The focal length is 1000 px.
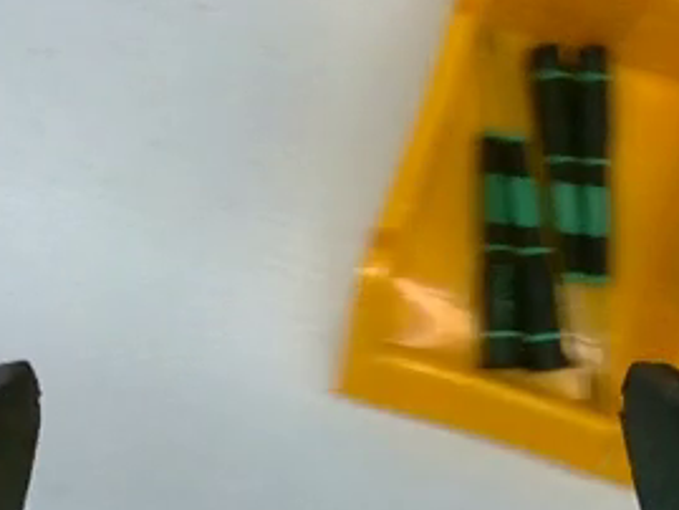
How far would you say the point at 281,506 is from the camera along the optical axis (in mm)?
400

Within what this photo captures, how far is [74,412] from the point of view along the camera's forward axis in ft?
1.330

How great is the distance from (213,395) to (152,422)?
2.7 cm

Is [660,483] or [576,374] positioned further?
[576,374]

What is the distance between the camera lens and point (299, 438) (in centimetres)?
40.3

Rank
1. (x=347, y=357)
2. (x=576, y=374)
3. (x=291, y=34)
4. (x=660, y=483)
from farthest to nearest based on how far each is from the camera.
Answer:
(x=291, y=34), (x=576, y=374), (x=347, y=357), (x=660, y=483)

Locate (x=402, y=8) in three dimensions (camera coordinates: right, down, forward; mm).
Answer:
(27, -106, 424)

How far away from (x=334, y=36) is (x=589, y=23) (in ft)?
0.350

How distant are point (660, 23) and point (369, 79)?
0.393ft

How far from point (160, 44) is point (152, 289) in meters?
0.105

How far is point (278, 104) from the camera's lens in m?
0.420

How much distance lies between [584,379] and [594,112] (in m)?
0.108

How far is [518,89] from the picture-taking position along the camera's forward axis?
0.415 m

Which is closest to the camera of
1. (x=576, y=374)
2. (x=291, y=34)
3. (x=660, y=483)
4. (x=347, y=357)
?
(x=660, y=483)

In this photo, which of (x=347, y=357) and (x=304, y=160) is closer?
(x=347, y=357)

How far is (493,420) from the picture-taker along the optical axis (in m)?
0.369

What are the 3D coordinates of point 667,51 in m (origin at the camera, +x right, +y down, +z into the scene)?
(0.130, -0.080, 0.391)

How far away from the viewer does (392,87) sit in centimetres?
42.0

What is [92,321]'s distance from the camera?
0.410 m

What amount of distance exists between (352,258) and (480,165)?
6.5 cm

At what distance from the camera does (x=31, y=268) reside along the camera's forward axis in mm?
413

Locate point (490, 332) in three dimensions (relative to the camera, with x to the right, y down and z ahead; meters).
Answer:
(0.060, 0.030, 0.392)
